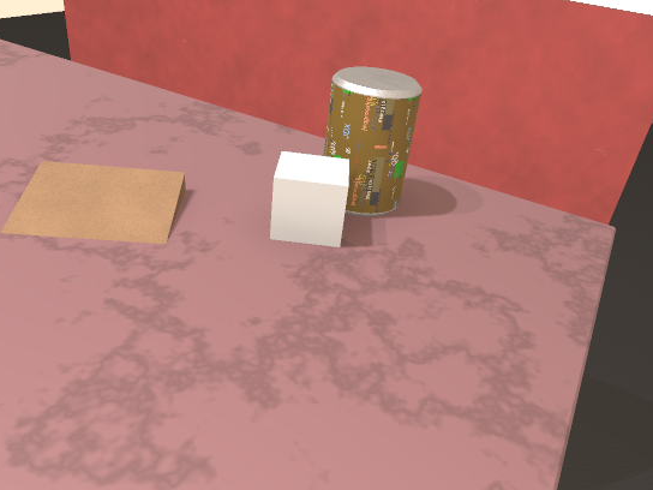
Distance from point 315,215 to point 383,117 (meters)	0.095
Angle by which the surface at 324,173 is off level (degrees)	0
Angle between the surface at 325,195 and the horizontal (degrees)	90
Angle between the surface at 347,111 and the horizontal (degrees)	90
